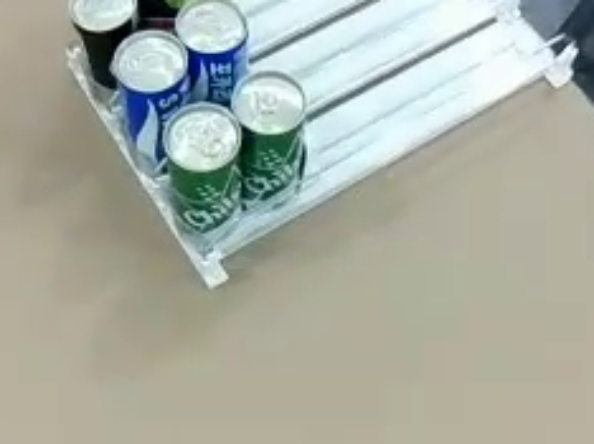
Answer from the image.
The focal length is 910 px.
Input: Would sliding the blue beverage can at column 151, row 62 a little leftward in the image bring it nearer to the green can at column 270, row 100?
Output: no
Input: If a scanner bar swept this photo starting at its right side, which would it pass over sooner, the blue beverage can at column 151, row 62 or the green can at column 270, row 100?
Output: the green can
